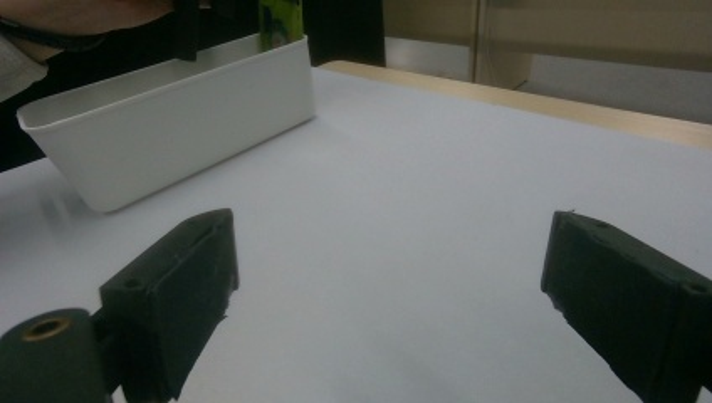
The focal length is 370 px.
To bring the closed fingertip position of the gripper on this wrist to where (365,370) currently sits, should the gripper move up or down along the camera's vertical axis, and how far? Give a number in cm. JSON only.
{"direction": "down", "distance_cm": 8.1}

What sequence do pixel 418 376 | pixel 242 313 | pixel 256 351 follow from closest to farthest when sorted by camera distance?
pixel 418 376 → pixel 256 351 → pixel 242 313

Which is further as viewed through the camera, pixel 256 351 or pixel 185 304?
pixel 256 351

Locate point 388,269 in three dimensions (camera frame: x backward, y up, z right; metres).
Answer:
(-0.246, -0.045, 0.023)

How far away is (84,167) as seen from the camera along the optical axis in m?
0.310

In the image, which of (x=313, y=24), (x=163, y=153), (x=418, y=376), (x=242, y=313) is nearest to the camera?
(x=418, y=376)

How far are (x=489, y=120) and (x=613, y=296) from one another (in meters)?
0.353

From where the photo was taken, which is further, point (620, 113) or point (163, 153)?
point (620, 113)

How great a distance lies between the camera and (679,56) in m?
1.235

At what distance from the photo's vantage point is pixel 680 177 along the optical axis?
279 millimetres

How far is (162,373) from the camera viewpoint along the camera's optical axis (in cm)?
6.2

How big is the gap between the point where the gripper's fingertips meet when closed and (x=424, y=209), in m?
0.186

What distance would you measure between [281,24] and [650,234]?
399 mm

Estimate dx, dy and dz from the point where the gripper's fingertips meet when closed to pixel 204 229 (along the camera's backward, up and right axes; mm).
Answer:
(33, 2, -42)

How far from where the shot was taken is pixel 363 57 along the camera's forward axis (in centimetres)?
146.0

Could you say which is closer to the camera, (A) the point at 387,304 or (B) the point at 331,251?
(A) the point at 387,304

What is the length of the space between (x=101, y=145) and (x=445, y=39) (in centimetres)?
177.7

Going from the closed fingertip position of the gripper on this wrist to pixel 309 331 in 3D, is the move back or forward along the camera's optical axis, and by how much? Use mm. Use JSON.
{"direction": "forward", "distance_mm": 104}

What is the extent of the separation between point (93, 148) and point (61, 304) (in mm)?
130

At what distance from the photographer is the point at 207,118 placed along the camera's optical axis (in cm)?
36.0

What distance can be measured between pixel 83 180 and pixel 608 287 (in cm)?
37.8

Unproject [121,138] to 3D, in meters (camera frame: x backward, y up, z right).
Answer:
(-0.319, 0.057, -0.205)

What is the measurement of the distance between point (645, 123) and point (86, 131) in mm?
538

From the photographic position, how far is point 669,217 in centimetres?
24.8

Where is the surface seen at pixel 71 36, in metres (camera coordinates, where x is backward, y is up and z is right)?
(-0.325, 0.150, -0.254)

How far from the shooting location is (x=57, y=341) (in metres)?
0.053

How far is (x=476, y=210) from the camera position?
0.282m
